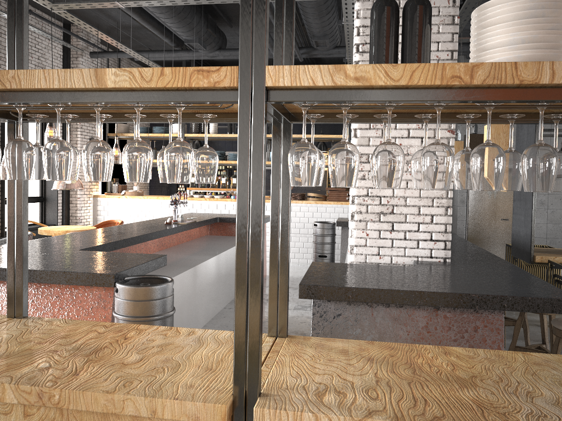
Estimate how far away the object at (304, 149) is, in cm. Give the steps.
Opposite edges: (303, 106), (303, 186)
Physical size ≈ 25.8 cm
Apparent size = 186 − 106 = 80 px
Focal length ≈ 490 px
Distance from the camera = focal length × physical size ÷ apparent size = 490 × 25.8 ÷ 80 = 158.0 cm
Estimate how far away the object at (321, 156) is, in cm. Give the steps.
Opposite edges: (315, 113), (316, 186)
Physical size ≈ 27.5 cm
Apparent size = √((316 − 315)² + (186 − 113)²) = 73 px
Distance from the camera = focal length × physical size ÷ apparent size = 490 × 27.5 ÷ 73 = 184.6 cm
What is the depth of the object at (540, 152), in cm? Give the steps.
Opposite edges: (540, 106), (540, 192)
Physical size ≈ 25.7 cm
Apparent size = 192 − 106 = 86 px
Distance from the camera = focal length × physical size ÷ apparent size = 490 × 25.7 ÷ 86 = 146.4 cm
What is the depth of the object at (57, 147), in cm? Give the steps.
Opposite edges: (58, 107), (58, 180)
Physical size ≈ 25.8 cm
Apparent size = 180 − 107 = 73 px
Distance from the camera = focal length × physical size ÷ apparent size = 490 × 25.8 ÷ 73 = 173.2 cm
